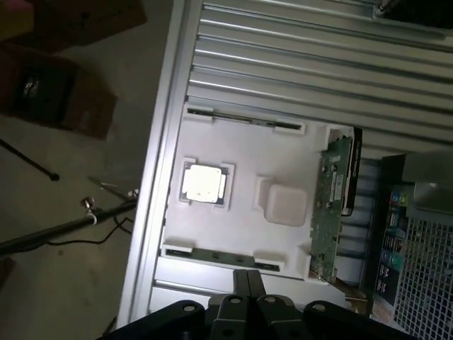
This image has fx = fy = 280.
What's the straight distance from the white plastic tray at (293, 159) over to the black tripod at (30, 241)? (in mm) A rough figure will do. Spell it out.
three hundred forty-eight millimetres
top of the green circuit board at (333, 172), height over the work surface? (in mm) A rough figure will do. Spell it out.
eighty millimetres
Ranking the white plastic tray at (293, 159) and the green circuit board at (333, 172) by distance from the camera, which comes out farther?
the white plastic tray
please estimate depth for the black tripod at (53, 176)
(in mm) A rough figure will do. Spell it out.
one thousand two hundred twenty-six millimetres
